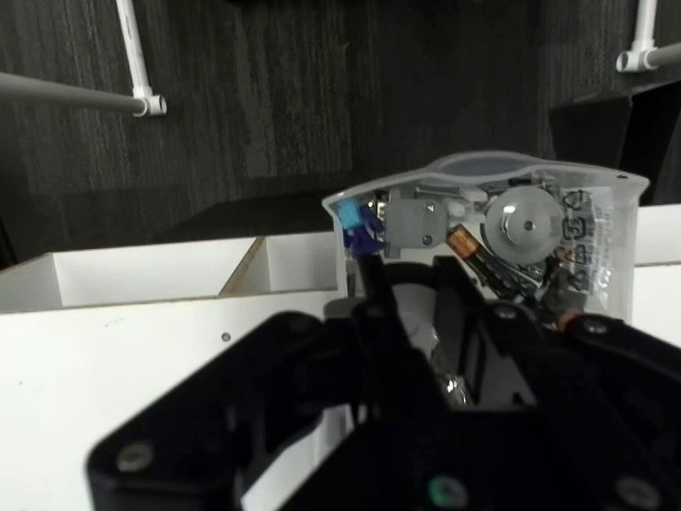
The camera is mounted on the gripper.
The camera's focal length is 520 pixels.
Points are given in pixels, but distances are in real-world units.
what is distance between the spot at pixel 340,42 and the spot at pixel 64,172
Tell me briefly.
Somewhere around 69.7 cm.
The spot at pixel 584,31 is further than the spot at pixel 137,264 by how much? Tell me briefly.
by 45.1 cm
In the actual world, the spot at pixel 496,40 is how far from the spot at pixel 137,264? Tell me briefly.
The distance is about 90.9 cm.
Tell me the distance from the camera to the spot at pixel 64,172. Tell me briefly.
118.1 cm, roughly.
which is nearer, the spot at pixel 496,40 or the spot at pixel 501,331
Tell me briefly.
Pretty sure it's the spot at pixel 501,331.
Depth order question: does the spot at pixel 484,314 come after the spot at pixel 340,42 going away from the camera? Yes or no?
no
